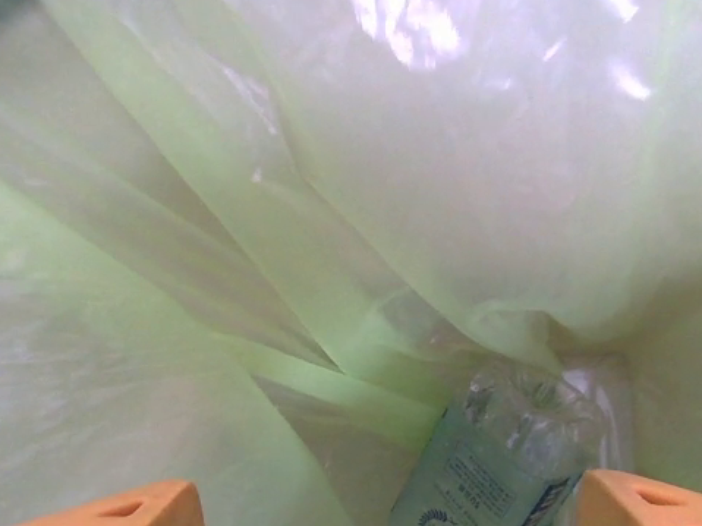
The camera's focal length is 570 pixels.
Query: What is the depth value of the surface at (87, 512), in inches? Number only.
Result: 3.1
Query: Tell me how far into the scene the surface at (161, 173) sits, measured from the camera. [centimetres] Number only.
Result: 14.7
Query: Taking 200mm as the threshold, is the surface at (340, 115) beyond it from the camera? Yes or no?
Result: no
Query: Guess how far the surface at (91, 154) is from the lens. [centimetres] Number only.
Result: 13.3
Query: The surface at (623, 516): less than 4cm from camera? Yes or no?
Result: no
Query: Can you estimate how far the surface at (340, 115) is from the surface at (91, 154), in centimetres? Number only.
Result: 5.7
